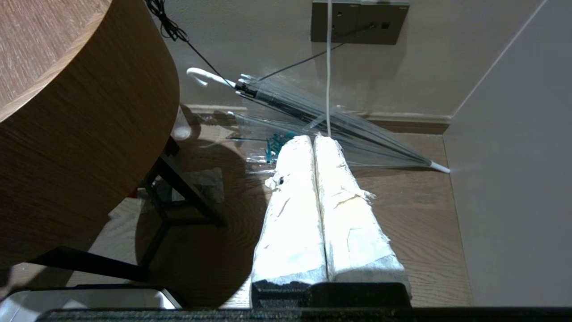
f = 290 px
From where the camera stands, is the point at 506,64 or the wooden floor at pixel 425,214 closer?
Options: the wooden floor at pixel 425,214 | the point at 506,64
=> the point at 506,64
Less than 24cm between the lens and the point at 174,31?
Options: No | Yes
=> No
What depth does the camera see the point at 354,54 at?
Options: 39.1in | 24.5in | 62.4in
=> 24.5in
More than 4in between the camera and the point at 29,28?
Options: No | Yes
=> Yes
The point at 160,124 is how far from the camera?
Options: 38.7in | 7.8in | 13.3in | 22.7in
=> 13.3in
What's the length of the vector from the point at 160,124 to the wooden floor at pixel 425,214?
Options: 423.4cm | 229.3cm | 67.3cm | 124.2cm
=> 67.3cm
